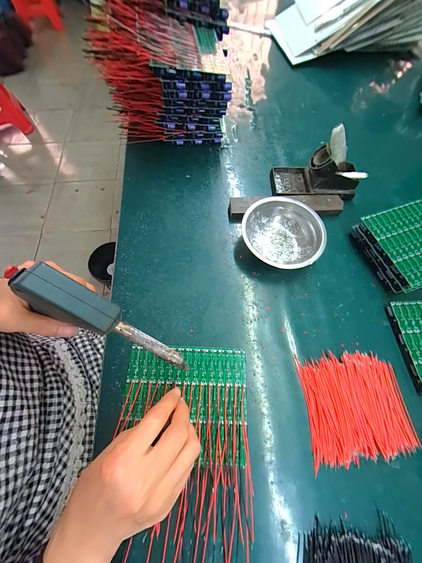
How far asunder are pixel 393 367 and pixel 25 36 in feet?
9.424

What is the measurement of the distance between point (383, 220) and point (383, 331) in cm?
17.2

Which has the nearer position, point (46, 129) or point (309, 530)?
point (309, 530)

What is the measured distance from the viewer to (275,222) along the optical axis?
0.360 m

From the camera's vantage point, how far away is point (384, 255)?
0.308 metres

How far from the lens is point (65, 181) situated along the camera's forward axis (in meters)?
1.254

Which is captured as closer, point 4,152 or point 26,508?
point 26,508

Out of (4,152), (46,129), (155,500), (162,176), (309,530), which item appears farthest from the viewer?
(46,129)

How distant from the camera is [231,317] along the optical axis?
304 millimetres

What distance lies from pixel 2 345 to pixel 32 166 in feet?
5.854

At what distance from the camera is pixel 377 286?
0.321 metres

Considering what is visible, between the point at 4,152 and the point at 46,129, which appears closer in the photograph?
the point at 4,152

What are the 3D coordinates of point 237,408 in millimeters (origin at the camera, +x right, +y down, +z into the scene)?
(32, 155, 248)

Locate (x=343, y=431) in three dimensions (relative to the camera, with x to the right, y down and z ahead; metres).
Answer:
(0.159, 0.180, 0.243)

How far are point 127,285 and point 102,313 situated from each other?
13.8cm

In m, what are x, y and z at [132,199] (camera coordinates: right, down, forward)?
(-0.145, -0.153, 0.377)

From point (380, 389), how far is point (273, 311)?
16.2cm

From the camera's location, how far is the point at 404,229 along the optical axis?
316mm

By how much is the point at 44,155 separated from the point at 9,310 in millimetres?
1782

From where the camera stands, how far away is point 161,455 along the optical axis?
0.174 meters

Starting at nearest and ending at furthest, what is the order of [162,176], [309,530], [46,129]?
[309,530], [162,176], [46,129]

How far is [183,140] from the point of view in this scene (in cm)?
42.4

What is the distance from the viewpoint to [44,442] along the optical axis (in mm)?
247
